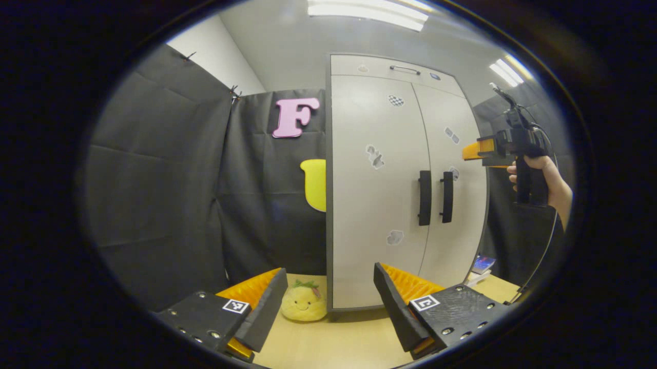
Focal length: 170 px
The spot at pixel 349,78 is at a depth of 15.3in.
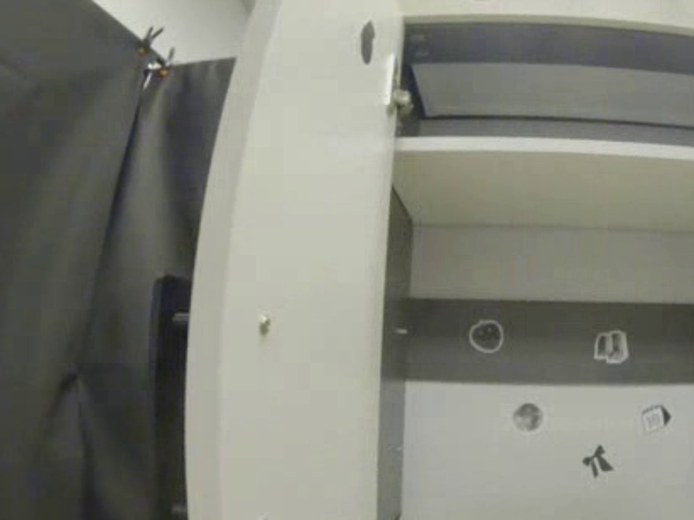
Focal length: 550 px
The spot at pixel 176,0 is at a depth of 85.2in.
